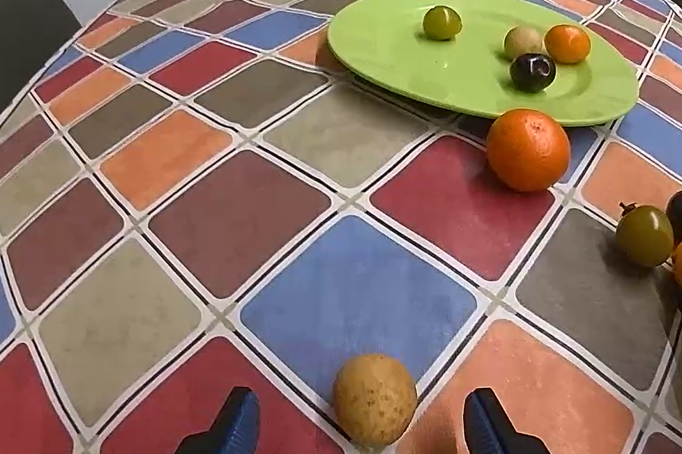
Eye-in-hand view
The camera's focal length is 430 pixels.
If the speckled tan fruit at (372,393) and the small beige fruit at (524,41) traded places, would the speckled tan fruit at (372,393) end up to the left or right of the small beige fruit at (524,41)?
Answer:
right
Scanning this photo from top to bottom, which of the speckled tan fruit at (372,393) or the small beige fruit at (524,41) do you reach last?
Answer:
the speckled tan fruit
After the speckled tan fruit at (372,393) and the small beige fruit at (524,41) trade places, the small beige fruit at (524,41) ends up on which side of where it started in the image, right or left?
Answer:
left
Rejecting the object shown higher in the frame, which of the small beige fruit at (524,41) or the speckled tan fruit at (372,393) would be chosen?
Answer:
the speckled tan fruit
